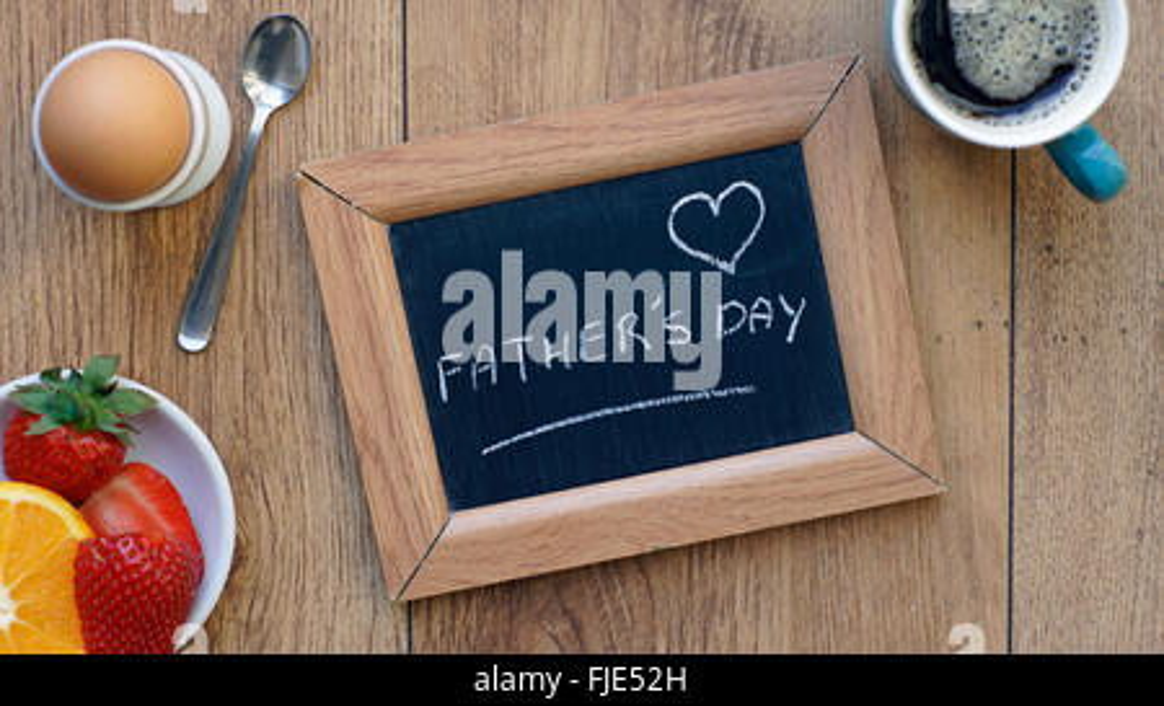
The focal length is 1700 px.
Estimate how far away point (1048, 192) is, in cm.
61.9
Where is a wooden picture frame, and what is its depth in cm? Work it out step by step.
Location: (660, 492)
Opposite edges: (345, 384), (904, 275)
Size in pixels = √((904 − 345)² + (384 − 275)²) = 570 px
Actual size ≈ 20.3 cm
Depth = focal length × actual size ÷ size in pixels = 1700 × 20.3 ÷ 570 = 60.5 cm
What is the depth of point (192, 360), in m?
0.621
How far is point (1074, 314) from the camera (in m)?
0.621
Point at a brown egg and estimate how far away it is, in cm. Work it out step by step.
Location: (115, 125)
Opposite edges: (73, 63), (156, 190)
Size in pixels = √((156 − 73)² + (190 − 63)²) = 152 px
Actual size ≈ 5.0 cm
Depth = focal length × actual size ÷ size in pixels = 1700 × 5.0 ÷ 152 = 55.9 cm
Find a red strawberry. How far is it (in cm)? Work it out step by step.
Location: (133, 593)
Opposite edges: (86, 650), (182, 544)
Size in pixels = √((182 − 86)² + (650 − 544)²) = 143 px
Actual size ≈ 4.9 cm
Depth = focal length × actual size ÷ size in pixels = 1700 × 4.9 ÷ 143 = 58.3 cm
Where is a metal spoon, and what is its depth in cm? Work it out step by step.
Location: (267, 94)
Opposite edges: (190, 350), (291, 16)
Size in pixels = √((291 − 190)² + (350 − 16)²) = 349 px
Actual size ≈ 12.6 cm
Depth = focal length × actual size ÷ size in pixels = 1700 × 12.6 ÷ 349 = 61.4 cm
